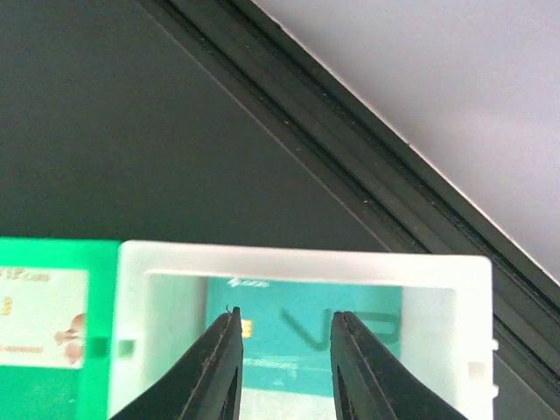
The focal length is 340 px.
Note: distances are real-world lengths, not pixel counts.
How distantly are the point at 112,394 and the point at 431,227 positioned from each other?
176mm

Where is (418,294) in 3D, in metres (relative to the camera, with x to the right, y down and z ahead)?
(0.057, 0.033, 0.135)

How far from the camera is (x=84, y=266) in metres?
0.114

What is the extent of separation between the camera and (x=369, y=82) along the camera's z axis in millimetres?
209

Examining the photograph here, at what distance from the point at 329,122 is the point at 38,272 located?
0.594 feet

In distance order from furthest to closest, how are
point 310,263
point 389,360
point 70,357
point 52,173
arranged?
point 52,173, point 70,357, point 310,263, point 389,360

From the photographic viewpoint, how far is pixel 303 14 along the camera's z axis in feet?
0.679

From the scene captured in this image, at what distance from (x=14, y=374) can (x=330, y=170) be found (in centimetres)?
21.4

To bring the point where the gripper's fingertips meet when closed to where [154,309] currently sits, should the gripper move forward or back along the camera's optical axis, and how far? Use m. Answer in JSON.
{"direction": "forward", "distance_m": 0.019}

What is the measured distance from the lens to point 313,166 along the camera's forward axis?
0.208 metres

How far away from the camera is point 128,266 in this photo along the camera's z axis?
0.367 ft

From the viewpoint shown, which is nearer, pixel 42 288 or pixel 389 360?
pixel 389 360

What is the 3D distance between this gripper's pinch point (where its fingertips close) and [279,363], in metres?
0.077

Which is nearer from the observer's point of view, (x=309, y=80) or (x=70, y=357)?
(x=70, y=357)

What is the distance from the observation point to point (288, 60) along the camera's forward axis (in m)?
0.216

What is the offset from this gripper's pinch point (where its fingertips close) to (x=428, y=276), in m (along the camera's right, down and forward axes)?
(0.045, -0.013, 0.012)

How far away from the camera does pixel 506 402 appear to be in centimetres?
17.7

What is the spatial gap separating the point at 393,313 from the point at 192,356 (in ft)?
0.378

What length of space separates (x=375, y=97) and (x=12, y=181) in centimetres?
22.7

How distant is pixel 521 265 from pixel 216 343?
0.187 m

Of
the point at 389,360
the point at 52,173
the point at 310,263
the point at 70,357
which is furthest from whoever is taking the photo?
the point at 52,173

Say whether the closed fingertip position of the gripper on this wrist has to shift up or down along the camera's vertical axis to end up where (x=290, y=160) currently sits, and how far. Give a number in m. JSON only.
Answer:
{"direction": "up", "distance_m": 0.061}

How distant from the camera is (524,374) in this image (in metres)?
0.179

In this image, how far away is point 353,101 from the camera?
0.211m

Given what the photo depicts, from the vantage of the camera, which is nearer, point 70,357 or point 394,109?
point 70,357

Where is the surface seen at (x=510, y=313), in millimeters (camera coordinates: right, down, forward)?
(128, 56, 185)

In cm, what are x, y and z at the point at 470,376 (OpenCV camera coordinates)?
(6.0, 5.1, 10.5)
